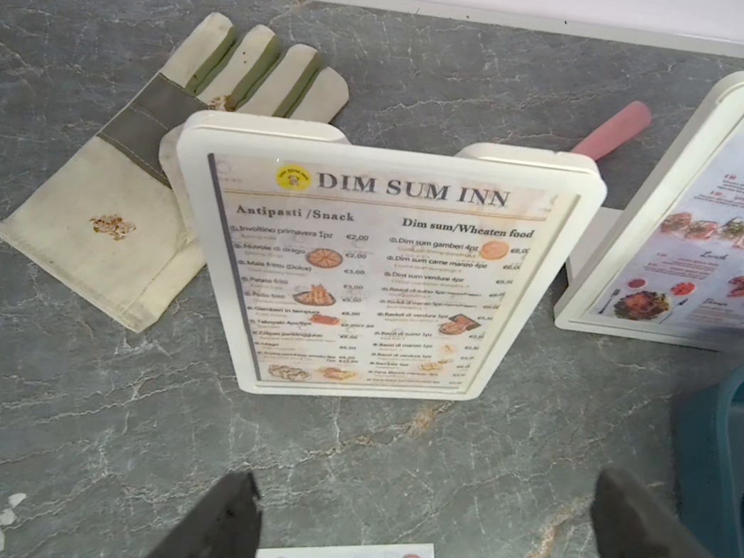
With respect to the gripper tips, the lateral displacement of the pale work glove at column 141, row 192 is 8.3 in to the left.
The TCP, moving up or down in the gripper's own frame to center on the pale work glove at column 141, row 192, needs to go 2.2 in down.
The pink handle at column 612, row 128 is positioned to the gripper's right.
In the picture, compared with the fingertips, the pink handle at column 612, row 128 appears higher.
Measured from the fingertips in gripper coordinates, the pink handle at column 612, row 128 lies 7.2 in to the right, 1.5 in down and 14.7 in forward.
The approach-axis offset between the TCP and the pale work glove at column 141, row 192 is 11.0 in.
